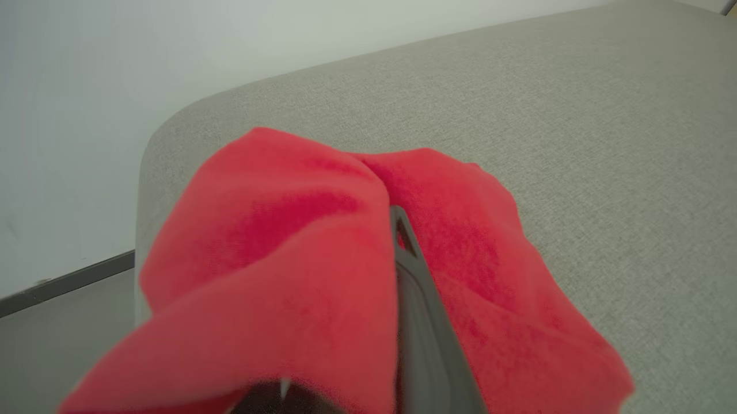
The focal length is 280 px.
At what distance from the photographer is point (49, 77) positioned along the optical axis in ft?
0.96

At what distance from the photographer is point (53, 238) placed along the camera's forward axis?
1.563ft

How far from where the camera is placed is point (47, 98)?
0.31 metres

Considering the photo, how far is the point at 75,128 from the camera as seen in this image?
348mm

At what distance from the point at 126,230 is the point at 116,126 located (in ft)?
0.81

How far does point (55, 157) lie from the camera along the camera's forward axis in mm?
368

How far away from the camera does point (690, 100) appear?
0.25 m

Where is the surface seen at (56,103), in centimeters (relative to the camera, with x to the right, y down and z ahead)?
(-36.4, -12.0, 31.7)

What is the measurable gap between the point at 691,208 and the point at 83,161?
0.66 meters

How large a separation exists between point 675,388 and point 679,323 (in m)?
0.04

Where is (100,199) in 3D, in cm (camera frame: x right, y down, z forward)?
(-42.9, -1.0, 44.8)

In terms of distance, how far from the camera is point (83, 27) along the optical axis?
0.27m

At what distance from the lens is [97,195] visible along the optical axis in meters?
0.44

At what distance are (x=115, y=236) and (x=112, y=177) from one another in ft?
0.53

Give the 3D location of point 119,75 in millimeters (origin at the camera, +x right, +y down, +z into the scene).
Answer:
(-284, -150, 317)

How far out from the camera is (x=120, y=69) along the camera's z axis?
0.31 metres
